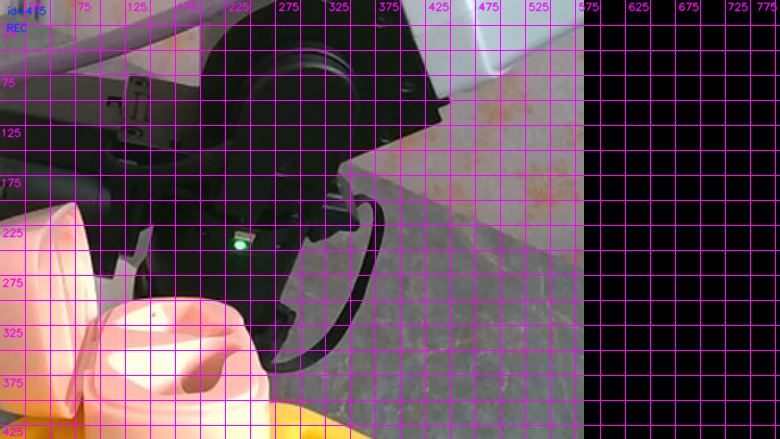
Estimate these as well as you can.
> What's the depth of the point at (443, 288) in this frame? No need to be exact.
It's 0.60 m away.
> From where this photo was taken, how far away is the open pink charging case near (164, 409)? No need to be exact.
It's about 0.07 m away.
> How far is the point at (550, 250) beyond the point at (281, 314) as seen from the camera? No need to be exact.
0.45 m.
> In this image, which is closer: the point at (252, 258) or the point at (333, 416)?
Going with the point at (252, 258).
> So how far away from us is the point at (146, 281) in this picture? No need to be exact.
Approximately 0.28 m.
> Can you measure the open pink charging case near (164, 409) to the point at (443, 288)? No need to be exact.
0.55 m or so.
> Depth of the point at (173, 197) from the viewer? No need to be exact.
About 0.25 m from the camera.
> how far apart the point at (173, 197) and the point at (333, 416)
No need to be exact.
Estimated: 0.25 m.
